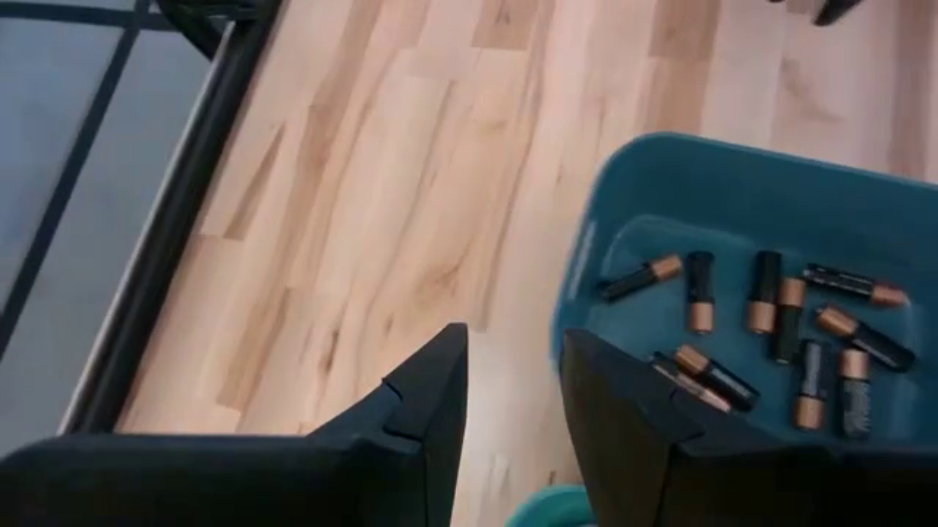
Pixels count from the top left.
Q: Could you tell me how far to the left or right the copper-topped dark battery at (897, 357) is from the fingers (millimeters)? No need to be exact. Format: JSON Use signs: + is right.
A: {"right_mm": 219}
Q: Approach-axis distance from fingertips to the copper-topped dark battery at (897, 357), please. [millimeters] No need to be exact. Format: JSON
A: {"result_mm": 127}
